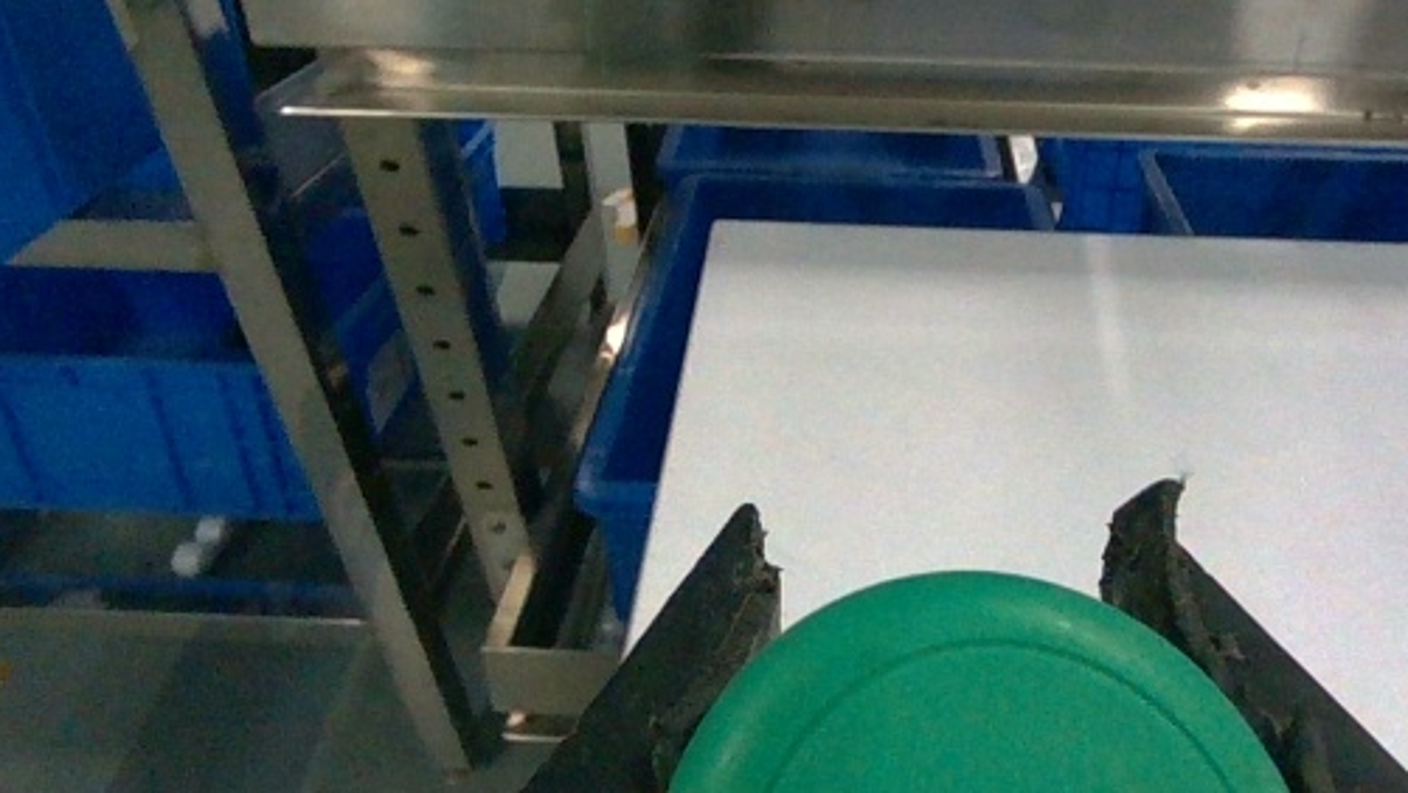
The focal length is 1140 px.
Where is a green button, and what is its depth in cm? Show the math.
Location: (985, 771)
Edges: (684, 755), (1271, 755)
Size in the image = 1271 - 684 = 587 px
Physical size ≈ 3.5 cm
Distance = focal length × physical size / size in the image = 1140 × 3.5 / 587 = 6.8 cm
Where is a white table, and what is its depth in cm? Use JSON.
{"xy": [1243, 406], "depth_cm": 46.8}
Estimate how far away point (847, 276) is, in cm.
52.6
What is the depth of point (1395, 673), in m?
0.376
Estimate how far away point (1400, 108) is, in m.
0.460
